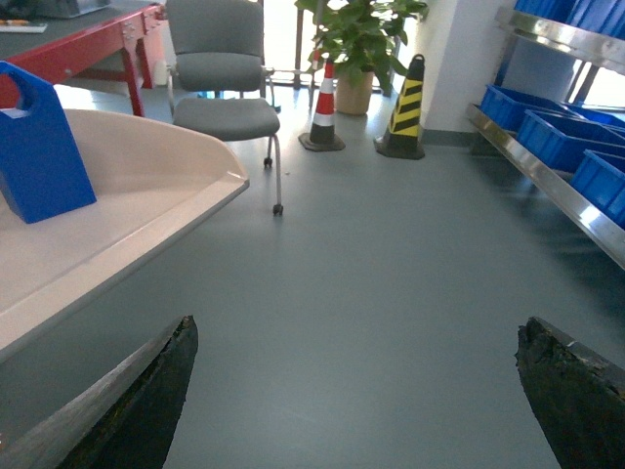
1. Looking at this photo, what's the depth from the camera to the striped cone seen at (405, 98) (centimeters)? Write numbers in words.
Two hundred thirty-eight centimetres
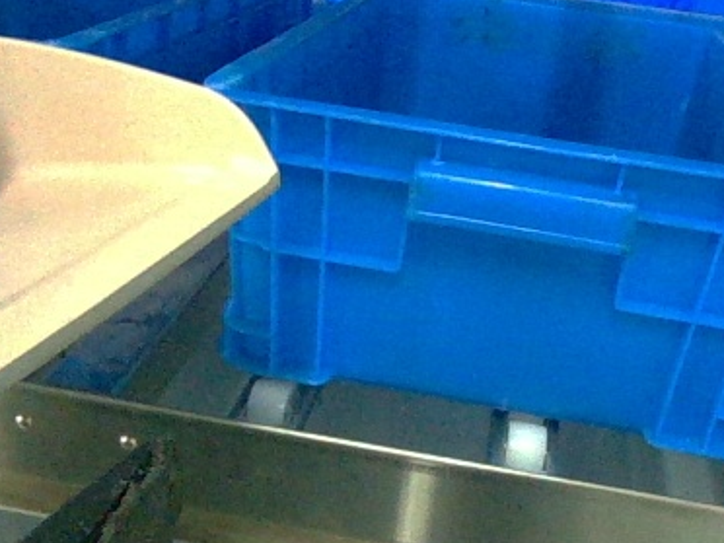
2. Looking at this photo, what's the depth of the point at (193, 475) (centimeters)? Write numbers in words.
Forty centimetres
